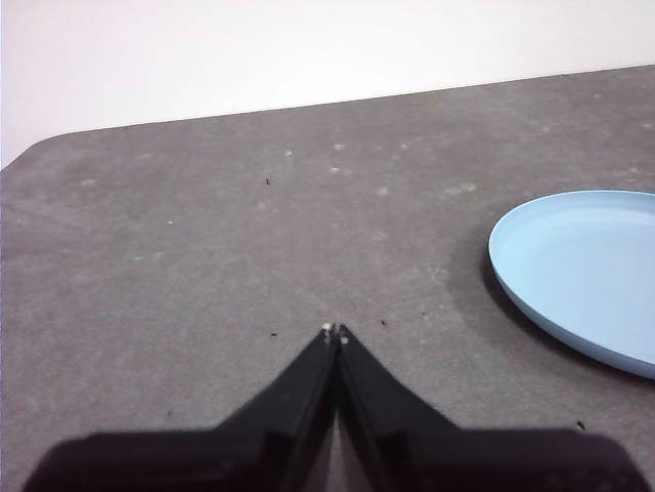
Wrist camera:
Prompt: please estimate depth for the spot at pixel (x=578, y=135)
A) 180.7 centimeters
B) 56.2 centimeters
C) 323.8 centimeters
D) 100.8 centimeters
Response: B) 56.2 centimeters

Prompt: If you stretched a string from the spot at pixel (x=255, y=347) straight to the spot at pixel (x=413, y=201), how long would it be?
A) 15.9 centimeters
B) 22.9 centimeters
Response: B) 22.9 centimeters

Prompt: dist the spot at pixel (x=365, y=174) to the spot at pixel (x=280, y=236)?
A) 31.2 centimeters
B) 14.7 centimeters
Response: B) 14.7 centimeters

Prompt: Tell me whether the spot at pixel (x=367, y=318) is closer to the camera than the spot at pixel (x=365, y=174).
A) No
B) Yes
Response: B) Yes

